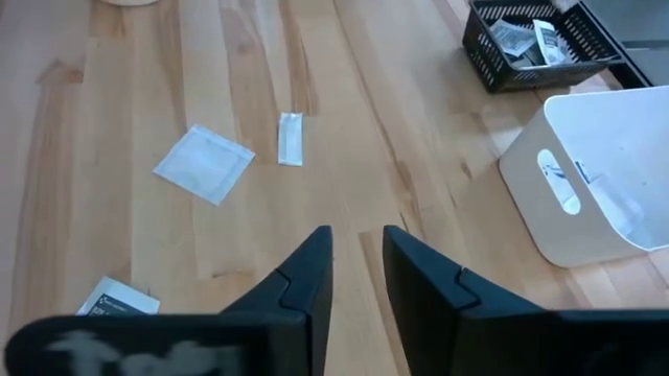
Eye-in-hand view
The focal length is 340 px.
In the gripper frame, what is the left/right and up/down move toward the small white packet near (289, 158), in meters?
Go 0.052 meters to the left and 0.030 meters down.
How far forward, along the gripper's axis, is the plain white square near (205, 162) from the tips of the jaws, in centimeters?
About 19.2 centimeters.
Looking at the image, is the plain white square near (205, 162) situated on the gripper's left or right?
Should be left.
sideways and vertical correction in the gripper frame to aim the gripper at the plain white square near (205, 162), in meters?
To center the plain white square near (205, 162) on the tool axis, the gripper moves 0.123 meters to the left and 0.029 meters down.
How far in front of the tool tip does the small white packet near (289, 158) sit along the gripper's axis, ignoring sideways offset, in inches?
Approximately 8.2 inches.
